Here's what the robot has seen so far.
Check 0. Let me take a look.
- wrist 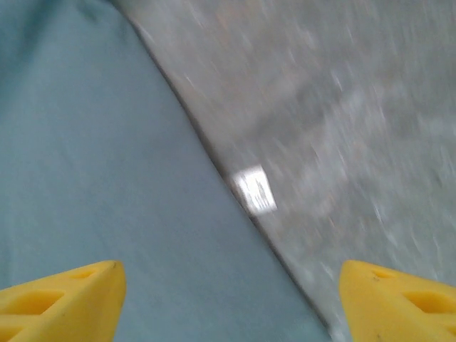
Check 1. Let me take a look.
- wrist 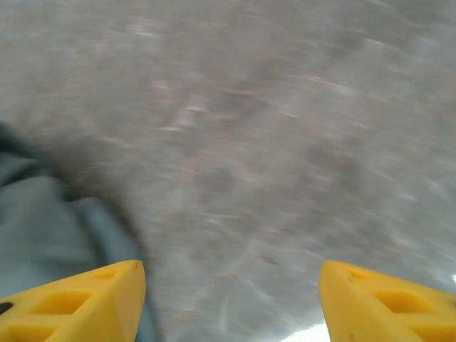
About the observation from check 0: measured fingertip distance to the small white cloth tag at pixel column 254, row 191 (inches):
5
